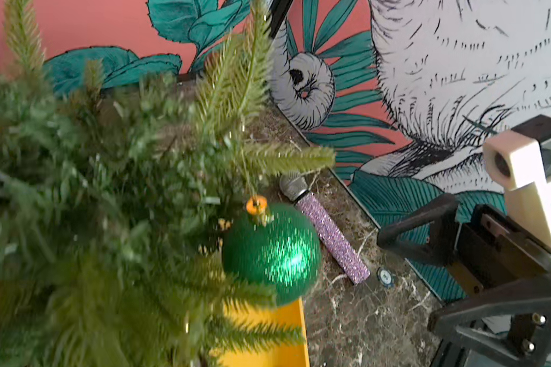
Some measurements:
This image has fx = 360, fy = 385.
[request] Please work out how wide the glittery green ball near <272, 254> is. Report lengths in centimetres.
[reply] Close to 5.5 centimetres.
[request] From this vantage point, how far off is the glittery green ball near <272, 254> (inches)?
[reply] It's roughly 7.5 inches from the lens.
